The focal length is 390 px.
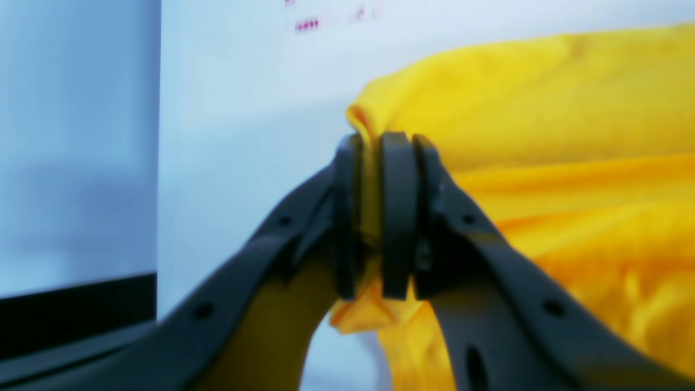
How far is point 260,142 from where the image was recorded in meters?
0.321

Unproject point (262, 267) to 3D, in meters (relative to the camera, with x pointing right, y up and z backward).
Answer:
(-0.015, -0.013, -0.074)

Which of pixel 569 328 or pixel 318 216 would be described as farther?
pixel 318 216

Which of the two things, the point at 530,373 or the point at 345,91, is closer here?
the point at 530,373

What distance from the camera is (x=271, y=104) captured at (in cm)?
31.7

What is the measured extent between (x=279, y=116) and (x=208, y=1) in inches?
6.03

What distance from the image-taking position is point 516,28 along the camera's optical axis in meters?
0.217

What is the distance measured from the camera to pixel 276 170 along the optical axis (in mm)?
310

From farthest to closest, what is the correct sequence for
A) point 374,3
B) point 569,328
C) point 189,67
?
point 189,67 > point 374,3 > point 569,328

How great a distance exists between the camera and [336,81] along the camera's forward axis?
0.933 feet

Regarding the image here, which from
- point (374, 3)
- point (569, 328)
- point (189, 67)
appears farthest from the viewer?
point (189, 67)

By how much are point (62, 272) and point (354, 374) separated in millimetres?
395

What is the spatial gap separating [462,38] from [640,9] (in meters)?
0.095

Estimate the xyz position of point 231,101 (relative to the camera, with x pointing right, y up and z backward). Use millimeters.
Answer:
(-99, 81, -341)

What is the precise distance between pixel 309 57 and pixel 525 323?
0.278 metres

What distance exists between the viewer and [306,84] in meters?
0.299

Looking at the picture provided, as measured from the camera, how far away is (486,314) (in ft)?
0.235

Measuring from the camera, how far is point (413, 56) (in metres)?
0.252

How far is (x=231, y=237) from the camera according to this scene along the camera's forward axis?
1.082 ft

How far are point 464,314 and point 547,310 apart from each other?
0.024m

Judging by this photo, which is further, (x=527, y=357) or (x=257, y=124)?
(x=257, y=124)

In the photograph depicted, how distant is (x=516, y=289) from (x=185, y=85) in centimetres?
37.7

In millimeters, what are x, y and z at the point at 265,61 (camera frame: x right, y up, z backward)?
(-67, 111, -323)
